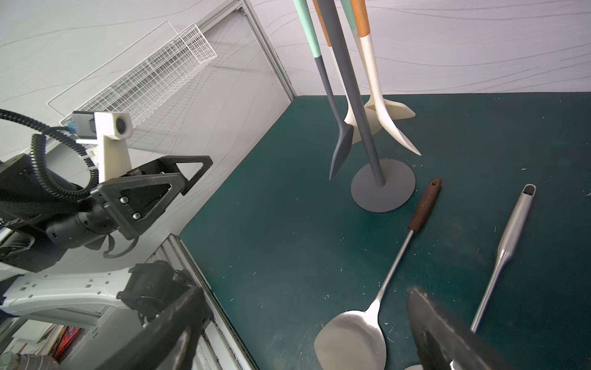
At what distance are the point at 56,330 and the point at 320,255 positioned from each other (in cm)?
87.8

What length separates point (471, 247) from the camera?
0.33m

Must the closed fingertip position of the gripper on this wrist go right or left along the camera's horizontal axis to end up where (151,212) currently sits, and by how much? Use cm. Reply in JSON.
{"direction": "left", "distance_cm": 18.0}

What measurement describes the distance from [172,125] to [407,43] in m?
0.74

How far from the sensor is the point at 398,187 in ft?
1.47

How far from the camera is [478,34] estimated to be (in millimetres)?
456

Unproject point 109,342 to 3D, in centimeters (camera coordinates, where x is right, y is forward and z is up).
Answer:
(-51.5, 55.3, -40.3)

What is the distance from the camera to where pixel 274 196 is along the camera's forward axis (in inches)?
24.27

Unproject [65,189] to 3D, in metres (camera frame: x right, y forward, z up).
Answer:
(-0.302, 0.264, -0.011)

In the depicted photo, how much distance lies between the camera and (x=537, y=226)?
0.31 metres

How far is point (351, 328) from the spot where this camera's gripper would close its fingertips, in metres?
0.31

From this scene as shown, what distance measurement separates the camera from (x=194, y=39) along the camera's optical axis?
0.63m

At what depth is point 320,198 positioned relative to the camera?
531mm

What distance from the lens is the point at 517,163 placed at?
1.231 feet

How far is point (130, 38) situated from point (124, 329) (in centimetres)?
73.0

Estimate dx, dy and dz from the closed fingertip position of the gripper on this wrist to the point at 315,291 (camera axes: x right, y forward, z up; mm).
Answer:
(26, 302, -148)

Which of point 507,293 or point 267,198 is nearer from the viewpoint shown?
point 507,293

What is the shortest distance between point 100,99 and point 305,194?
1.883 ft

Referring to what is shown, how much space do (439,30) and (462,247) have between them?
0.47 m

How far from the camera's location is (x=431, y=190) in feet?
1.30

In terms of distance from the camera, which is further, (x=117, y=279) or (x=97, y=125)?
(x=117, y=279)

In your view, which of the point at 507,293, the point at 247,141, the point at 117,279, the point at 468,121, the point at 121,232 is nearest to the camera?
the point at 121,232

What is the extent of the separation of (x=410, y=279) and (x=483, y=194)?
0.20 meters

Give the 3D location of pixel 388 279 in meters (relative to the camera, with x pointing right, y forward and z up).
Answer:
(0.148, 0.353, -0.157)

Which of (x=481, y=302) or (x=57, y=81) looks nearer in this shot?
(x=481, y=302)

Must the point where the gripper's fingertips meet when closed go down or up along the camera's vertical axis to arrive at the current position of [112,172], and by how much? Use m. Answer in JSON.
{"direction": "up", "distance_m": 0.060}

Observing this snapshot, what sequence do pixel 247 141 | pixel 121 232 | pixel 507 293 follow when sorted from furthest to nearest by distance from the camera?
pixel 247 141 > pixel 507 293 > pixel 121 232
